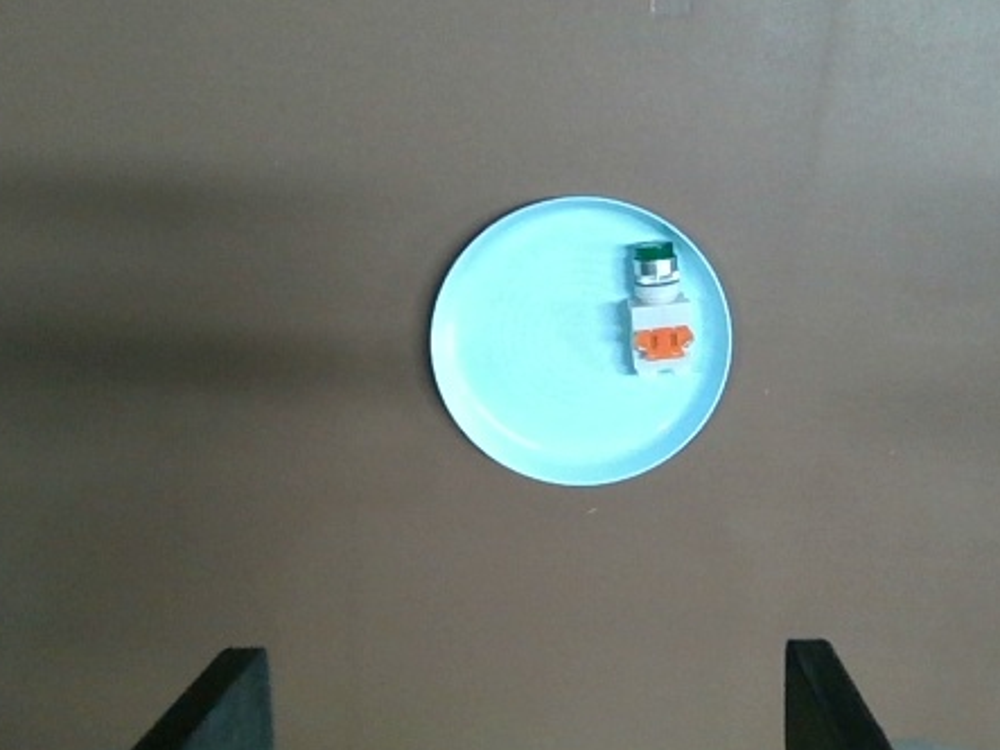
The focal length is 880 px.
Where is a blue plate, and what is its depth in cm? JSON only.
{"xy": [538, 380], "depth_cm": 55.4}
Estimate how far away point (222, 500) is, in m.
0.575
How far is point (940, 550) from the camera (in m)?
0.600
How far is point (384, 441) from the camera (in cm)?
56.6
